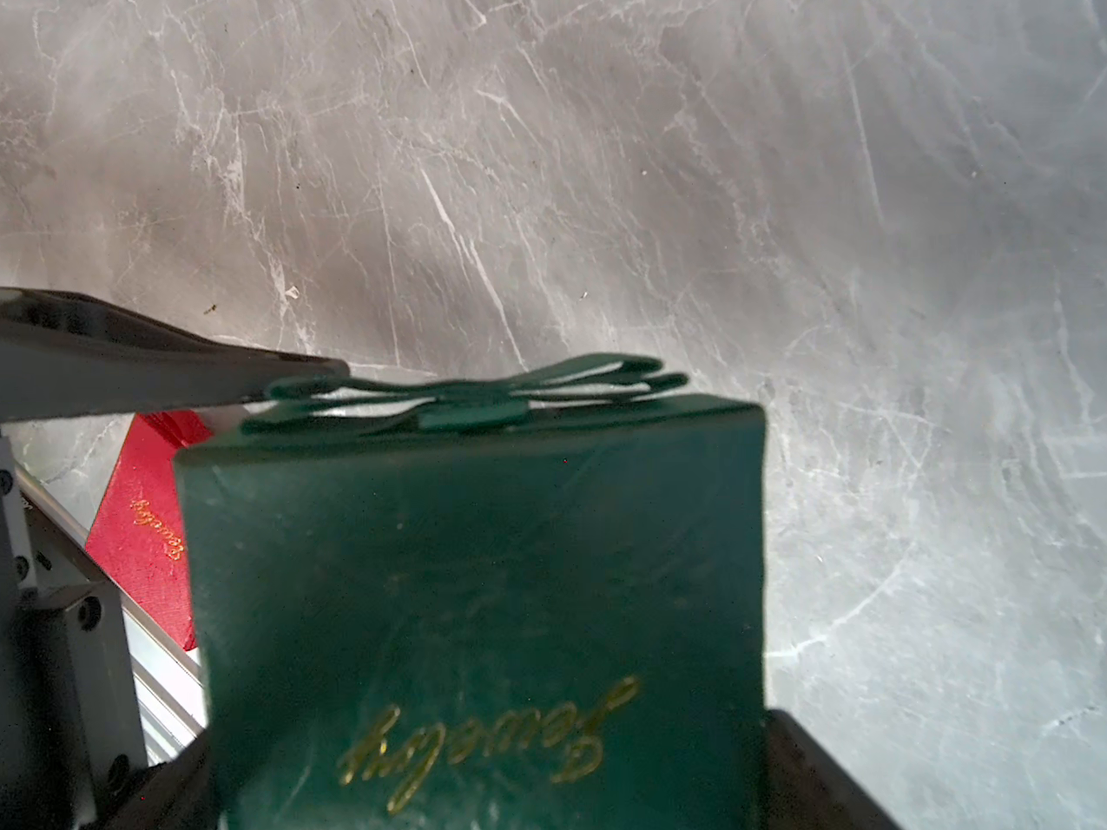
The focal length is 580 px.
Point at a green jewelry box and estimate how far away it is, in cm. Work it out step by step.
Position in the image: (478, 572)
Edges: (202, 655), (762, 648)
Apparent size = sqrt((762 - 202)^2 + (655 - 648)^2) = 560 px
Actual size ≈ 8.0 cm
Distance = focal length * actual size / apparent size = 580 * 8.0 / 560 = 8.3 cm
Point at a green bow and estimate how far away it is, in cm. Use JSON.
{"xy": [444, 413], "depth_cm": 8.3}
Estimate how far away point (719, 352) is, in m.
0.240
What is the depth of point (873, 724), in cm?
23.0
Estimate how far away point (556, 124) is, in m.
0.255
